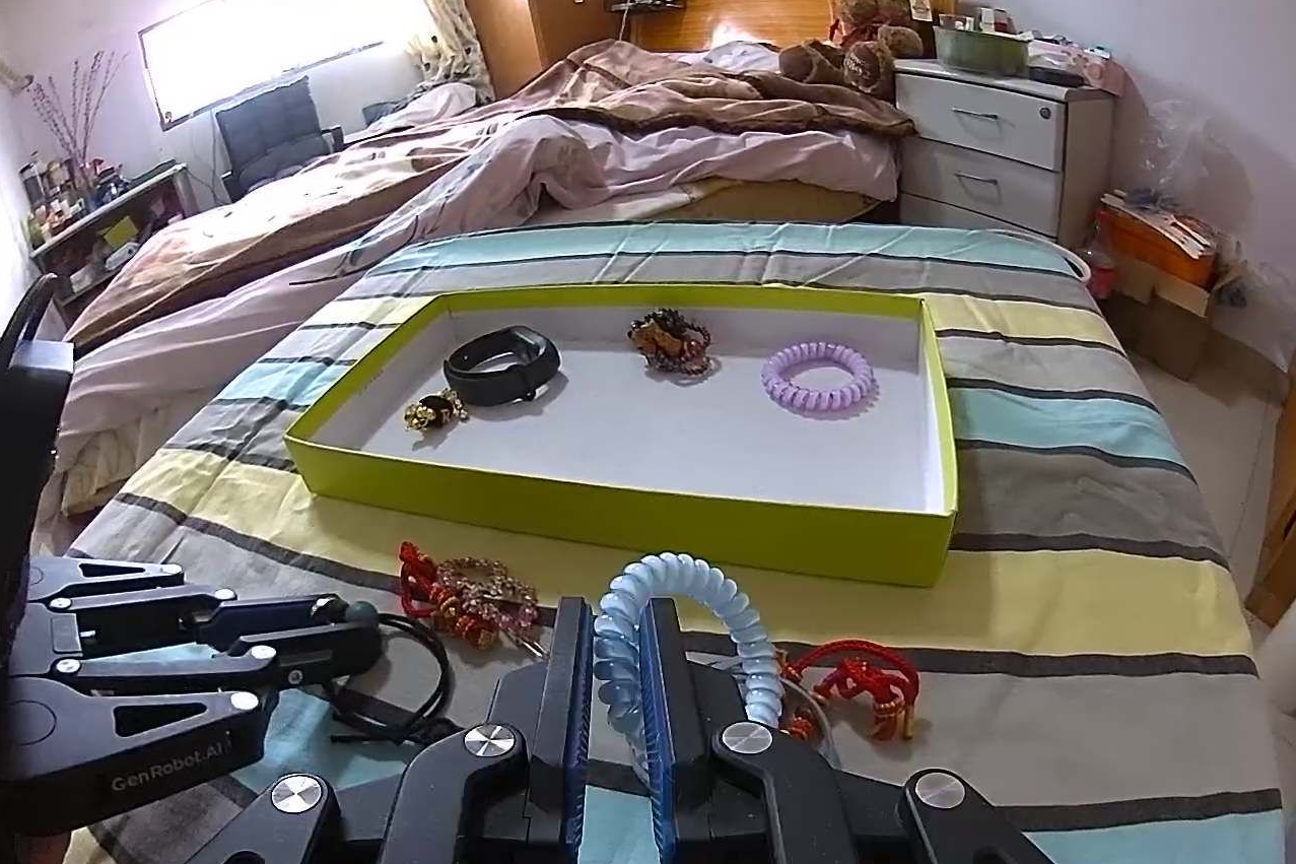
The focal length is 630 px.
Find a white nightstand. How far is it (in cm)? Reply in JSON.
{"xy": [1006, 152], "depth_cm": 92.9}
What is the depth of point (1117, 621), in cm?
15.4
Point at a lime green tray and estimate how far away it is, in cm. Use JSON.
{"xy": [622, 455], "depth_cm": 26.5}
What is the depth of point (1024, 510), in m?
0.200
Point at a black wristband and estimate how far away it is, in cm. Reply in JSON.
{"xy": [515, 382], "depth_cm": 30.3}
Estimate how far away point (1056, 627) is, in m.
0.161
